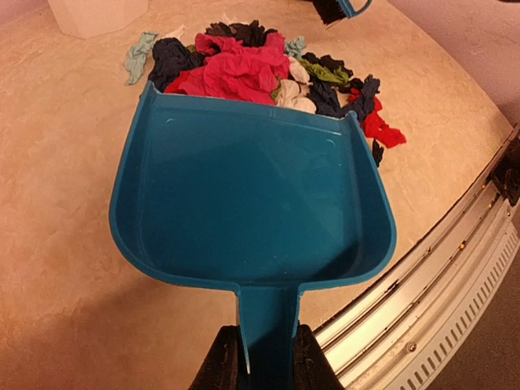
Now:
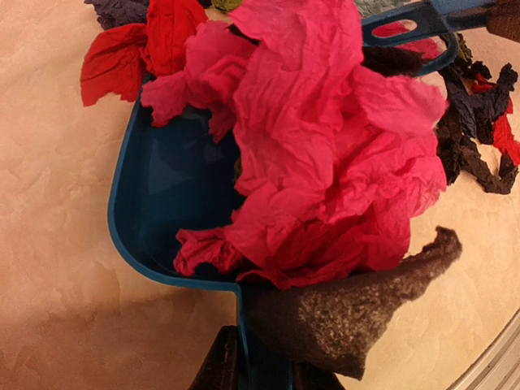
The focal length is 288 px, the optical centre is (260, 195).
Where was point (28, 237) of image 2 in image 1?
[78, 238]
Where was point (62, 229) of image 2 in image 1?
[98, 230]
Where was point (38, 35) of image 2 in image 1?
[57, 125]
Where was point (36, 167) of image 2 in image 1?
[77, 202]
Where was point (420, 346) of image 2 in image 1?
hidden
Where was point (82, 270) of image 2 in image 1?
[111, 248]
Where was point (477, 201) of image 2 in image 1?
hidden
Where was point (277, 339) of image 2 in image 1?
on the gripper
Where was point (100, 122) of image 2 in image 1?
[110, 173]
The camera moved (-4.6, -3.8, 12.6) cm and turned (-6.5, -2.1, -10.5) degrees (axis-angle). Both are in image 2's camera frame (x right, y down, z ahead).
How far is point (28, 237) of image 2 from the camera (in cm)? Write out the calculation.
Match in image 1: (78, 238)
Lens distortion: too large to triangulate
Estimated depth ≈ 11.0 cm
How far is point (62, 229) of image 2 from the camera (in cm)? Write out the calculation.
Match in image 1: (98, 230)
Lens distortion: too large to triangulate
Estimated depth ≈ 11.5 cm
